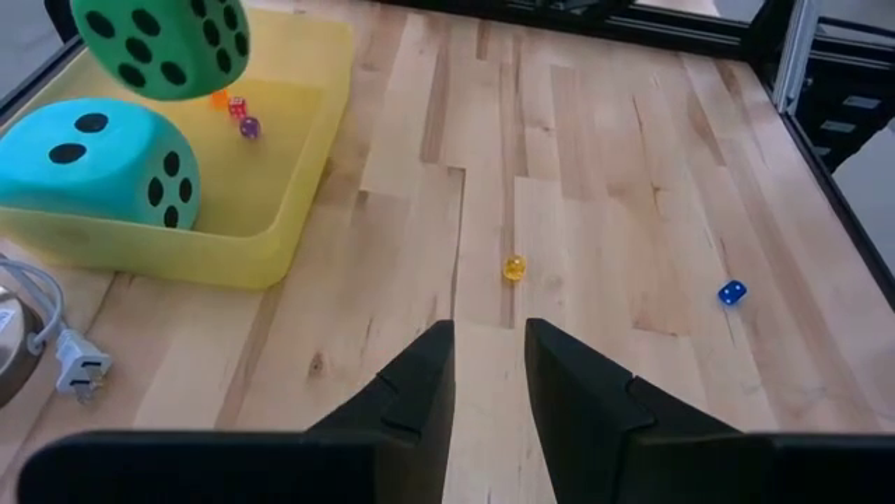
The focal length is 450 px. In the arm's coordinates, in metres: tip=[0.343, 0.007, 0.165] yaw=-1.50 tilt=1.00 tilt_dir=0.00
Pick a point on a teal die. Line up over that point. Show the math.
Teal die: pixel (98, 160)
Going straight down, the gripper lands at: (434, 480)
Gap right in the picture ≈ -0.199 m
Gap up in the picture ≈ 0.142 m
Picture right, in the arm's axes = (cos(yaw), sin(yaw)) = (cos(-1.50), sin(-1.50)) = (0.071, -0.997)
Picture up, in the arm's axes = (-sin(yaw), cos(yaw)) = (0.997, 0.071)
Move = gap right × picture right + gap up × picture up = -0.199 × (0.071, -0.997) + 0.142 × (0.997, 0.071) = (0.127, 0.208) m
Goal = tip + move = (0.343, 0.007) + (0.127, 0.208) = (0.470, 0.215) m
Distance to move = √(0.127² + 0.208²) = 0.244 m
Lined up to begin with (within 0.02 m)? 0.244 ≥ 0.02, so no
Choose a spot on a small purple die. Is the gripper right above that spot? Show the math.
Small purple die: pixel (249, 126)
Going straight down, the gripper lands at: (434, 480)
Gap right in the picture ≈ -0.166 m
Gap up in the picture ≈ 0.268 m
Picture right, in the arm's axes = (cos(yaw), sin(yaw)) = (cos(-1.50), sin(-1.50)) = (0.071, -0.997)
Picture up, in the arm's axes = (-sin(yaw), cos(yaw)) = (0.997, 0.071)
Move = gap right × picture right + gap up × picture up = -0.166 × (0.071, -0.997) + 0.268 × (0.997, 0.071) = (0.255, 0.185) m
Goal = tip + move = (0.343, 0.007) + (0.255, 0.185) = (0.598, 0.192) m
Distance to move = √(0.255² + 0.185²) = 0.315 m
Lined up (within 0.02 m)? 0.315 ≥ 0.02, so no
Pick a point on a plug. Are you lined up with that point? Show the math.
Plug: pixel (86, 363)
Going straight down, the gripper lands at: (434, 480)
Gap right in the picture ≈ -0.196 m
Gap up in the picture ≈ 0.050 m
Picture right, in the arm's axes = (cos(yaw), sin(yaw)) = (cos(-1.50), sin(-1.50)) = (0.071, -0.997)
Picture up, in the arm's axes = (-sin(yaw), cos(yaw)) = (0.997, 0.071)
Move = gap right × picture right + gap up × picture up = -0.196 × (0.071, -0.997) + 0.050 × (0.997, 0.071) = (0.036, 0.199) m
Goal = tip + move = (0.343, 0.007) + (0.036, 0.199) = (0.379, 0.206) m
Distance to move = √(0.036² + 0.199²) = 0.202 m
Lined up (within 0.02 m)? 0.202 ≥ 0.02, so no
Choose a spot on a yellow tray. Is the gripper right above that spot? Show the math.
Yellow tray: pixel (234, 252)
Going straight down, the gripper lands at: (434, 480)
Gap right in the picture ≈ -0.124 m
Gap up in the picture ≈ 0.108 m
Picture right, in the arm's axes = (cos(yaw), sin(yaw)) = (cos(-1.50), sin(-1.50)) = (0.071, -0.997)
Picture up, in the arm's axes = (-sin(yaw), cos(yaw)) = (0.997, 0.071)
Move = gap right × picture right + gap up × picture up = -0.124 × (0.071, -0.997) + 0.108 × (0.997, 0.071) = (0.099, 0.131) m
Goal = tip + move = (0.343, 0.007) + (0.099, 0.131) = (0.442, 0.138) m
Distance to move = √(0.099² + 0.131²) = 0.164 m
Lined up (within 0.02 m)? 0.164 ≥ 0.02, so no
